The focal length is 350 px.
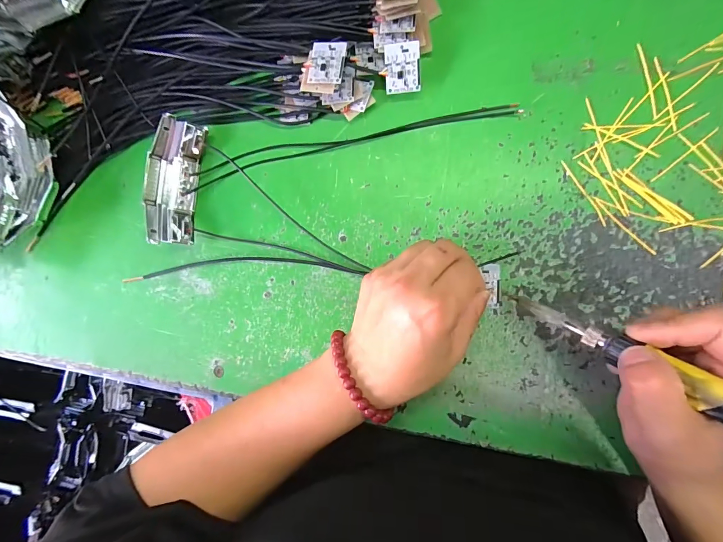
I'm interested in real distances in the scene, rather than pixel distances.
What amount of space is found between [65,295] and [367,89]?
1.039ft

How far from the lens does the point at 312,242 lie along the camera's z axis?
0.282 metres

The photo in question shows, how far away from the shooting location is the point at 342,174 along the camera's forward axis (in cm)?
27.9

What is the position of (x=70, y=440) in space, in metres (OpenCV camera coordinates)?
(-0.454, 0.264, 0.555)

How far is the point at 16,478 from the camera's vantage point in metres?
0.633

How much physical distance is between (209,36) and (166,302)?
0.716 ft

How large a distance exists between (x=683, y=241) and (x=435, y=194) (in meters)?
0.170

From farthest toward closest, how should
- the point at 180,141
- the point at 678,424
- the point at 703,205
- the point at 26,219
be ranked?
the point at 26,219
the point at 180,141
the point at 703,205
the point at 678,424

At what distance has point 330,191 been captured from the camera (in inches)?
11.06

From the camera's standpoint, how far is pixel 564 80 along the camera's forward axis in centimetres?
25.4

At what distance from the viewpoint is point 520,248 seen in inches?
10.13

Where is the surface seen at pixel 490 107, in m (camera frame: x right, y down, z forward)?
(0.095, -0.121, 0.261)

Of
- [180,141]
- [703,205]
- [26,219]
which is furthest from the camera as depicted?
[26,219]

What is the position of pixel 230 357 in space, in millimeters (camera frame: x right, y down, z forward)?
(-108, 71, 293)

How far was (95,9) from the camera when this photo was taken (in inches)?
11.48

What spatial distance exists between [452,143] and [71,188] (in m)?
0.324

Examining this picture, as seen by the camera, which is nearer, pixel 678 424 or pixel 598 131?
pixel 678 424

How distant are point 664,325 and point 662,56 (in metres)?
0.192

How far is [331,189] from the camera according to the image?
0.922 feet

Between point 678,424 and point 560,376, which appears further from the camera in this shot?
point 560,376

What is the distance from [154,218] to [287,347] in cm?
15.0

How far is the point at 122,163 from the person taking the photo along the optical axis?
310 mm

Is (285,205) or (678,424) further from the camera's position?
(285,205)
